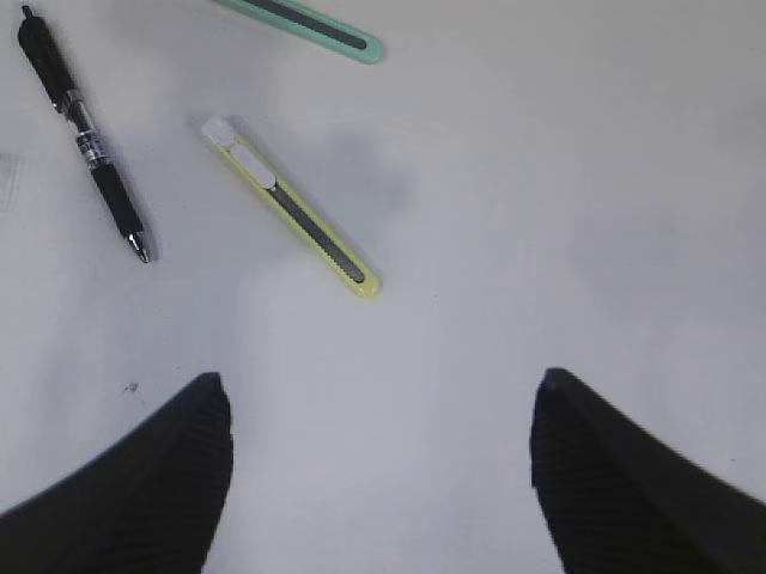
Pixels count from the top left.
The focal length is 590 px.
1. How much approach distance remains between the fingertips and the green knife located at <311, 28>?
Roughly 10.0 inches
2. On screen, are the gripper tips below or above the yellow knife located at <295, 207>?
Below
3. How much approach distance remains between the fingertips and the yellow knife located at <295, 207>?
Roughly 8.0 inches
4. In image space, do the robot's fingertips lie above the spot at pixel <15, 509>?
Yes
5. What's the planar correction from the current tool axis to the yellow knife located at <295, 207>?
Left 1.7 inches, then down 1.2 inches
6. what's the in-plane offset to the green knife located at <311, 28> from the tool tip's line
Left 1.3 inches, then up 2.3 inches
